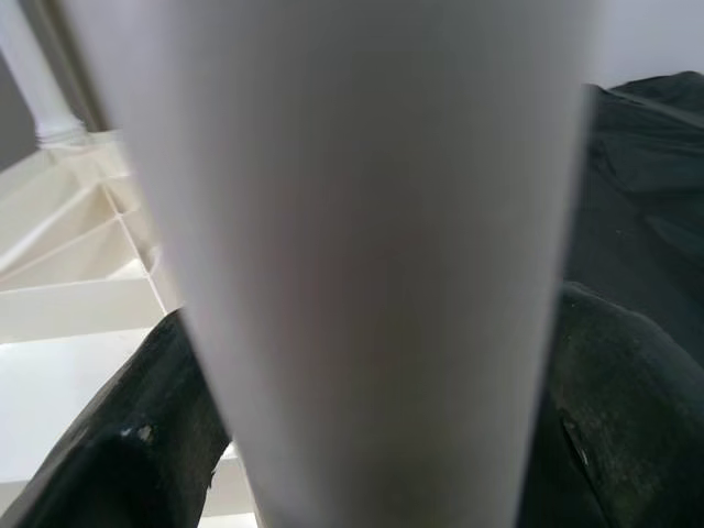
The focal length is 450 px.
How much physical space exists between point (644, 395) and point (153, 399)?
6.8 centimetres

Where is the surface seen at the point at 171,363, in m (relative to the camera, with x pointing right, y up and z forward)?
(-0.026, -0.016, 0.065)

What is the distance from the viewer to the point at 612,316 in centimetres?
7.2

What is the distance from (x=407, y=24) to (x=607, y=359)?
5.8cm

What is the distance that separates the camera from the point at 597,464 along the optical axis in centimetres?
6.8

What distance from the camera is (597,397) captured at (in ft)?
0.223

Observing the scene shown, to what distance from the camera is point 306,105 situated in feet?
0.218

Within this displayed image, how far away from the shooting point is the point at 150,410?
2.36 inches

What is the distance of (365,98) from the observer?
6.3 cm

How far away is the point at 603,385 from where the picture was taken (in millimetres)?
67

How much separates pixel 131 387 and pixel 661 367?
0.074 meters

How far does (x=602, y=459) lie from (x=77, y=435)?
0.078m

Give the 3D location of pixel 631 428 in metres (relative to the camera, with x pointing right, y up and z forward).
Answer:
(0.040, -0.024, 0.063)

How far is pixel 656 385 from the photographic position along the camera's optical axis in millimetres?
62

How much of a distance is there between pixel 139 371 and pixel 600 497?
0.072 metres

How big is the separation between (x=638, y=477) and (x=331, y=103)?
0.068m

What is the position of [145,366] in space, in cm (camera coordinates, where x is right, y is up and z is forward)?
(-3.0, -1.6, 6.4)

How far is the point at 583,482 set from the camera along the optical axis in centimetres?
7.3
